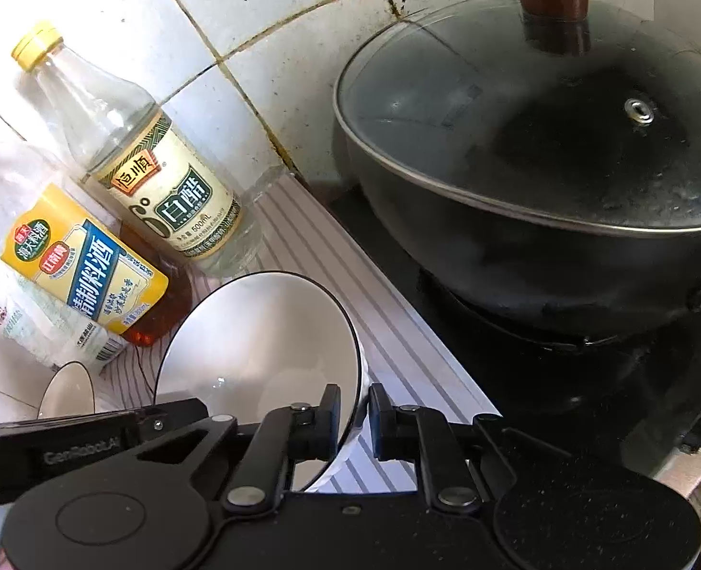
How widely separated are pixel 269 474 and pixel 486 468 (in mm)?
49

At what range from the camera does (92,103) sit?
15.1 cm

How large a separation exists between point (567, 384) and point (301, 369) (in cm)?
15.9

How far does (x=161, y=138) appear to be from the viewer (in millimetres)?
185

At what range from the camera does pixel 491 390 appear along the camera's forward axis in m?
0.188

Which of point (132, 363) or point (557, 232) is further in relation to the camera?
point (132, 363)

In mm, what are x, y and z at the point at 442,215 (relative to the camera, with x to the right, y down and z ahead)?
(34, -26, 127)

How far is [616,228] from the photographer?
0.080 meters

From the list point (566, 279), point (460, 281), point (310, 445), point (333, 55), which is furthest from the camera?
point (333, 55)

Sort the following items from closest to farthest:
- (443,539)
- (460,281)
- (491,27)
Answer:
(443,539) → (460,281) → (491,27)

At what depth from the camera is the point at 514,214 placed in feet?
0.318

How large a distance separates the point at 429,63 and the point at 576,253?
0.181 metres

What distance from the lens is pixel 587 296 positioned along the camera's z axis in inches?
4.64

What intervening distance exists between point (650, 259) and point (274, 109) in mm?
280

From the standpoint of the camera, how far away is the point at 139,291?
0.777 ft

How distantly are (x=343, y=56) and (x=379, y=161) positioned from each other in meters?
0.200

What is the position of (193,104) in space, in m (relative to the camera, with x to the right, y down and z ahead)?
(-0.121, -0.144, 0.233)

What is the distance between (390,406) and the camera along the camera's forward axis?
0.103 metres

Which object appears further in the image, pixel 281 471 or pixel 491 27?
pixel 491 27

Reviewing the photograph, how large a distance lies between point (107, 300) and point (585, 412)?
1.117 feet

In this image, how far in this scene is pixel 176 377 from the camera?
0.164 metres

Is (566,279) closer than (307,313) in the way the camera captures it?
Yes

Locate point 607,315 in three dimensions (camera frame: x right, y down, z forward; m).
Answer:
(0.112, 0.011, 0.125)
